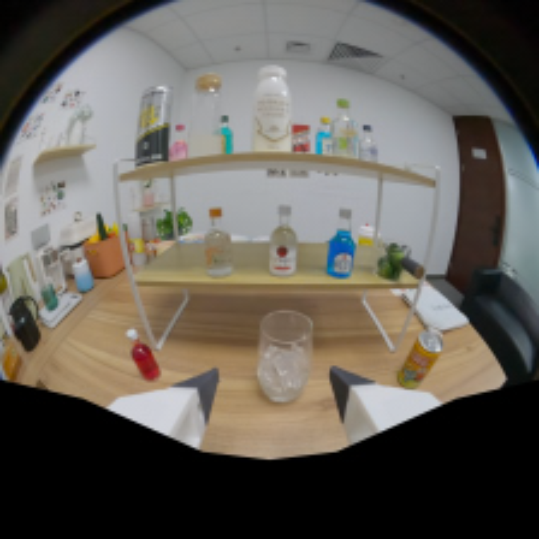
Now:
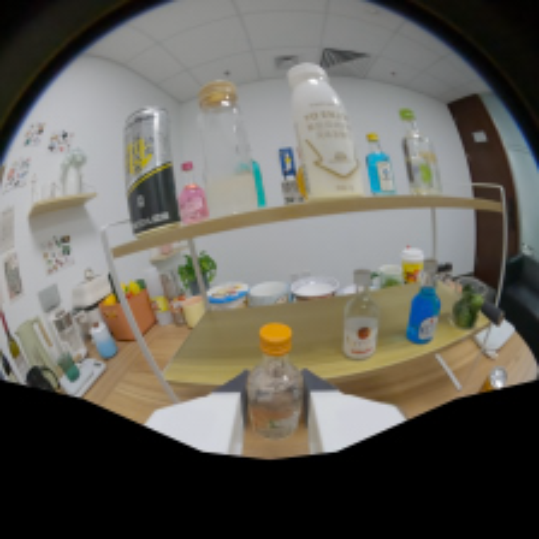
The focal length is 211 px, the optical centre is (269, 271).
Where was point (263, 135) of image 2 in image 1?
hidden
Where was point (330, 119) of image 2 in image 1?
[273, 104]
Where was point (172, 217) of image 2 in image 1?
[163, 157]
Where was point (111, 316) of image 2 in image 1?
[93, 253]
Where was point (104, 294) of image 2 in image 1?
[89, 234]
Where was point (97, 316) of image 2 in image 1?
[80, 253]
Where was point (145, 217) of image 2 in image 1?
[146, 156]
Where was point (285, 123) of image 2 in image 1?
hidden
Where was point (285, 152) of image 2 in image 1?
hidden
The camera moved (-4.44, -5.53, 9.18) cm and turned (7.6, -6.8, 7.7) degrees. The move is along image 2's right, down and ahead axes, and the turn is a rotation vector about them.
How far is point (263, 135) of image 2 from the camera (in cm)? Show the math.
In image 1: hidden, so can't triangulate
Depth ≈ 171.3 cm
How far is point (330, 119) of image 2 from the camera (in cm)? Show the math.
In image 1: (273, 104)
Lens distortion: too large to triangulate
Depth ≈ 13.2 cm
